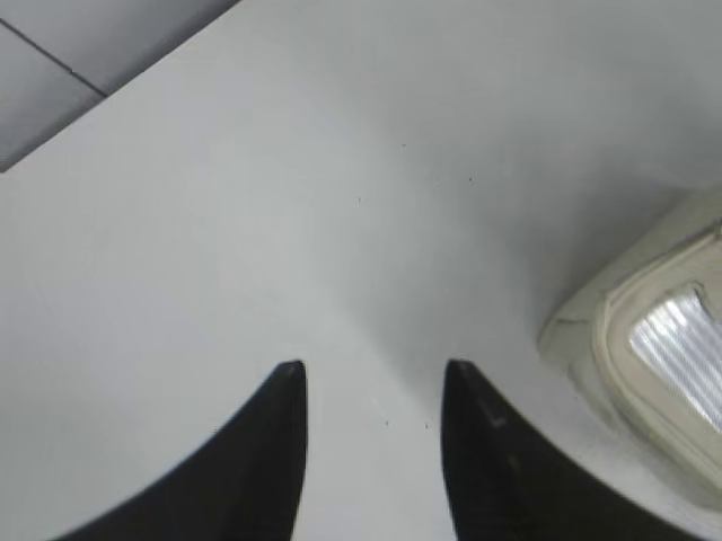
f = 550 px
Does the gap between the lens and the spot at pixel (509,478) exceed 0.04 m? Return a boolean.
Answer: true
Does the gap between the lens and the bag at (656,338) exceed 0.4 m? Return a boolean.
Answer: false
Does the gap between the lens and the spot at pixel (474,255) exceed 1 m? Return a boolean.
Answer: false
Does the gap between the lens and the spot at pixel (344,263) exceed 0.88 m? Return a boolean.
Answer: false
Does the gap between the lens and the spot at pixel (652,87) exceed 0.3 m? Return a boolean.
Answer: true
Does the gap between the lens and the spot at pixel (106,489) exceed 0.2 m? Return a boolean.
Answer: true
